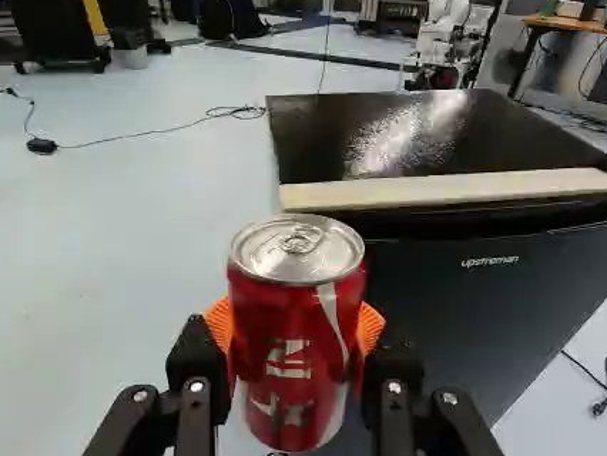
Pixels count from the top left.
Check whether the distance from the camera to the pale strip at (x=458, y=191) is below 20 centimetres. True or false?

False

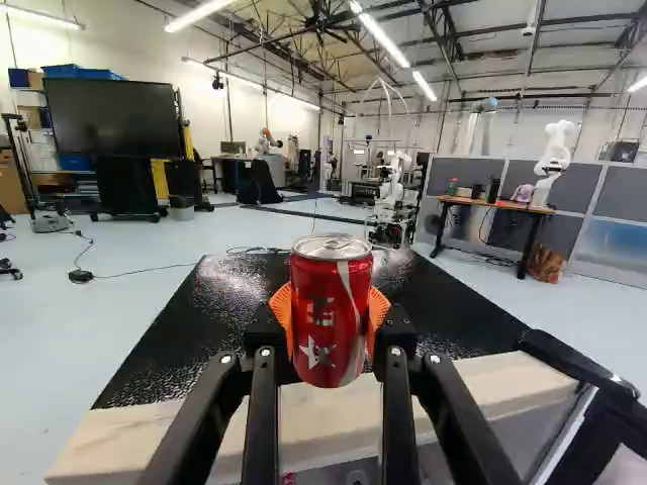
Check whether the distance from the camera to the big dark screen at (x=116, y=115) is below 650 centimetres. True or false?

True

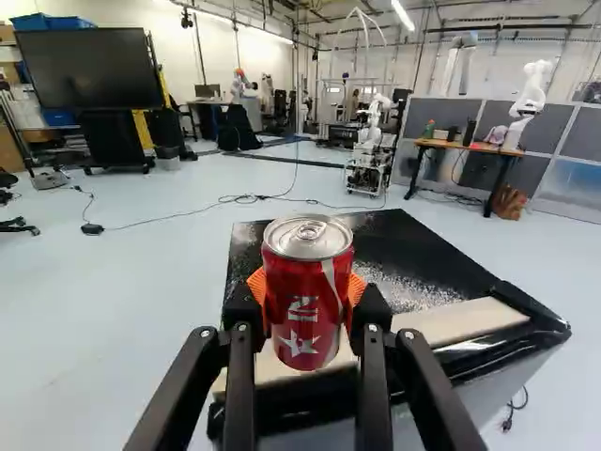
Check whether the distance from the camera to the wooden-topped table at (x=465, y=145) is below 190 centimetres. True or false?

False

